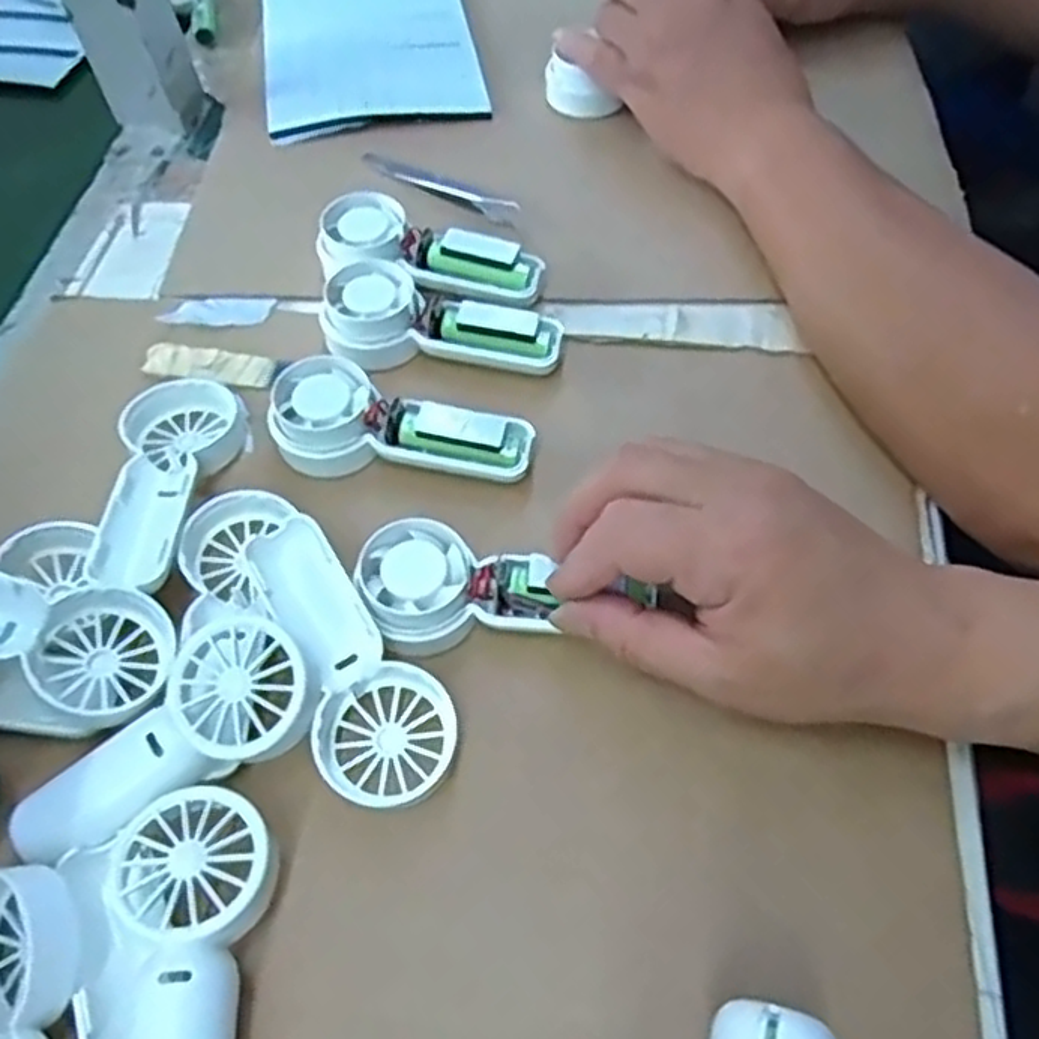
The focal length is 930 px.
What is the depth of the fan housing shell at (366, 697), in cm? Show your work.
Edge pixels: (281, 524), (419, 801)
True span ≈ 11.0 cm
Span in the image = √((419 - 281)² + (801 - 524)²) = 309 px
Distance from the camera = focal length · true span / span in the image = 930 · 11.0 / 309 = 33.1 cm
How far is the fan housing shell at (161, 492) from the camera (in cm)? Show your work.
Edge pixels: (196, 378), (146, 593)
True span ≈ 8.9 cm
Span in the image = √((196 - 146)² + (593 - 378)²) = 221 px
Distance from the camera = focal length · true span / span in the image = 930 · 8.9 / 221 = 37.5 cm
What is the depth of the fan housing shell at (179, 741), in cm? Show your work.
Edge pixels: (8, 824), (307, 671)
True span ≈ 11.2 cm
Span in the image = √((307 - 8)² + (824 - 671)²) = 336 px
Distance from the camera = focal length · true span / span in the image = 930 · 11.2 / 336 = 31.0 cm
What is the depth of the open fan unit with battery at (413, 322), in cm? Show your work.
Edge pixels: (323, 286), (557, 367)
True span ≈ 11.3 cm
Span in the image = √((557 - 323)² + (367 - 286)²) = 248 px
Distance from the camera = focal length · true span / span in the image = 930 · 11.3 / 248 = 42.4 cm
